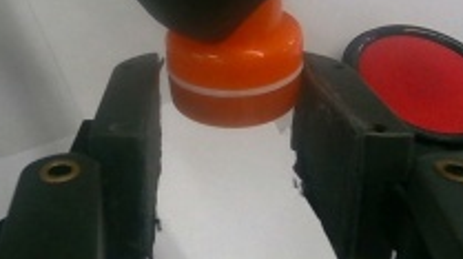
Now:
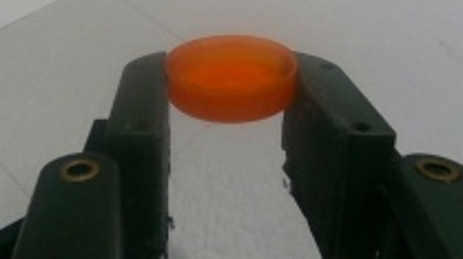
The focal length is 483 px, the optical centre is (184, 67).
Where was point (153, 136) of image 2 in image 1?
on the gripper
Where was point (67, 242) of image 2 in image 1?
on the gripper
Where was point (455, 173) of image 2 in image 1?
on the gripper
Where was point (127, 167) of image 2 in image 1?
on the gripper
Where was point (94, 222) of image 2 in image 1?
on the gripper
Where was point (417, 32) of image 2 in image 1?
out of view
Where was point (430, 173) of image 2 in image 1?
on the gripper
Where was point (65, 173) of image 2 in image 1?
on the gripper
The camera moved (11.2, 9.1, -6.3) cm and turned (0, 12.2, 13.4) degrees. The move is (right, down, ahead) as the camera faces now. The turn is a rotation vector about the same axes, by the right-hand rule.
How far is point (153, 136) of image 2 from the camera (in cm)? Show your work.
In image 1: it moves with the camera, so can't triangulate
Estimated depth: about 7.5 cm
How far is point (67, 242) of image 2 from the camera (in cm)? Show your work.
In image 1: it moves with the camera, so can't triangulate
Estimated depth: about 5.5 cm
